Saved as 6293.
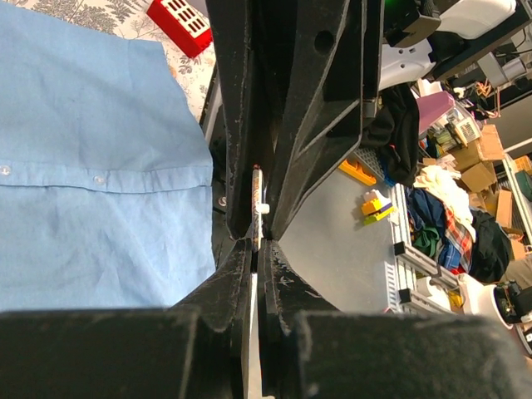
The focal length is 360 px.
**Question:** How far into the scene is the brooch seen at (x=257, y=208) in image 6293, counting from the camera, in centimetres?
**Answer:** The brooch seen at (x=257, y=208) in image 6293 has a depth from the camera of 13.6 cm.

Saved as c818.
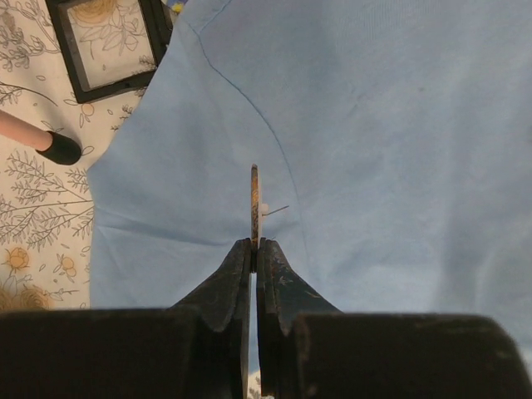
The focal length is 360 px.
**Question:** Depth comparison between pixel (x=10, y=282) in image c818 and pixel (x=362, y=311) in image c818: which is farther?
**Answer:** Given pixel (x=10, y=282) in image c818 and pixel (x=362, y=311) in image c818, the farther one from the lens is pixel (x=10, y=282) in image c818.

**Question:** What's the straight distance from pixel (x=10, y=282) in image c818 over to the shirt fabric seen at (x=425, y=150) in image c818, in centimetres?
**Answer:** The straight-line distance between pixel (x=10, y=282) in image c818 and the shirt fabric seen at (x=425, y=150) in image c818 is 33.3 cm.

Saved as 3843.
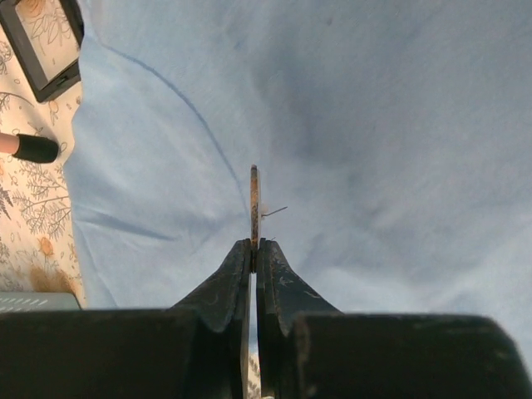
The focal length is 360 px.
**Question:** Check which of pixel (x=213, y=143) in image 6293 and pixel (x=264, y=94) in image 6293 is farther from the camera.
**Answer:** Of pixel (x=213, y=143) in image 6293 and pixel (x=264, y=94) in image 6293, the more distant from the viewpoint is pixel (x=213, y=143) in image 6293.

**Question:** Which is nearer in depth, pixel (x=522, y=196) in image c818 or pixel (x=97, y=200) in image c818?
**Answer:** Of pixel (x=522, y=196) in image c818 and pixel (x=97, y=200) in image c818, the camera is closer to pixel (x=522, y=196) in image c818.

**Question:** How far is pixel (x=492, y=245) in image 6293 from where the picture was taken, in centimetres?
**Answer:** Pixel (x=492, y=245) in image 6293 has a depth from the camera of 130.0 cm.

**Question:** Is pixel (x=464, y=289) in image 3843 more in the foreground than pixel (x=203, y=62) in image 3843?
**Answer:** Yep.

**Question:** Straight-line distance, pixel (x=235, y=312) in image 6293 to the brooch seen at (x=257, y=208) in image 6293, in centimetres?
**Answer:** A string stretched from pixel (x=235, y=312) in image 6293 to the brooch seen at (x=257, y=208) in image 6293 would measure 6.5 cm.

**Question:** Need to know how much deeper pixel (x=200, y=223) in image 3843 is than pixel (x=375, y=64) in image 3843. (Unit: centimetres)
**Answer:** The camera's distance to pixel (x=200, y=223) in image 3843 is greater than its distance to pixel (x=375, y=64) in image 3843 by 6.8 cm.

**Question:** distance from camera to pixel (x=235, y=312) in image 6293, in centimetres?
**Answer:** Seen from the camera, pixel (x=235, y=312) in image 6293 lies at a depth of 7.4 cm.

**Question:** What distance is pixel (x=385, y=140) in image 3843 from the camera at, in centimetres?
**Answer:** Pixel (x=385, y=140) in image 3843 is at a depth of 15.3 cm.

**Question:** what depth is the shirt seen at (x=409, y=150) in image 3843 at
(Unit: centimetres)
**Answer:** The distance from the camera to the shirt seen at (x=409, y=150) in image 3843 is 14.9 cm.

